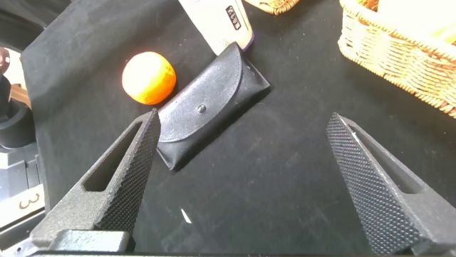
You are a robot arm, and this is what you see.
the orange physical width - 2.9 in
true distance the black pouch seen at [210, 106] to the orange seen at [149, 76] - 4.1 in
